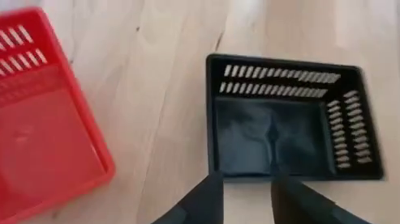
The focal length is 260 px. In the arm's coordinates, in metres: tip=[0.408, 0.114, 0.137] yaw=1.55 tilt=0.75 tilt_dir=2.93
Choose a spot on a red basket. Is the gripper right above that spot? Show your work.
Red basket: pixel (21, 121)
Spot straight below the gripper: (209, 221)
Offset right in the image ~ -0.164 m
Offset up in the image ~ 0.078 m
Image right, in the arm's axes = (cos(yaw), sin(yaw)) = (cos(1.55), sin(1.55)) = (0.021, 1.000)
Image up, in the arm's axes = (-sin(yaw), cos(yaw)) = (-1.000, 0.021)
Move = offset right * image right + offset up * image up = -0.164 * (0.021, 1.000) + 0.078 * (-1.000, 0.021) = (-0.081, -0.162) m
New position = tip + move = (0.408, 0.114) + (-0.081, -0.162) = (0.327, -0.048) m
Distance to move = sqrt((-0.081)**2 + (-0.162)**2) = 0.181 m
Lined up (within 0.02 m)? 0.181 >= 0.02, so no
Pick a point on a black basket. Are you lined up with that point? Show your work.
Black basket: pixel (289, 130)
Spot straight below the gripper: (209, 221)
Offset right in the image ~ 0.083 m
Offset up in the image ~ 0.094 m
Image right, in the arm's axes = (cos(yaw), sin(yaw)) = (cos(1.55), sin(1.55)) = (0.021, 1.000)
Image up, in the arm's axes = (-sin(yaw), cos(yaw)) = (-1.000, 0.021)
Move = offset right * image right + offset up * image up = 0.083 * (0.021, 1.000) + 0.094 * (-1.000, 0.021) = (-0.092, 0.085) m
New position = tip + move = (0.408, 0.114) + (-0.092, 0.085) = (0.316, 0.199) m
Distance to move = sqrt((-0.092)**2 + 0.085**2) = 0.125 m
Lined up (within 0.02 m)? 0.125 >= 0.02, so no
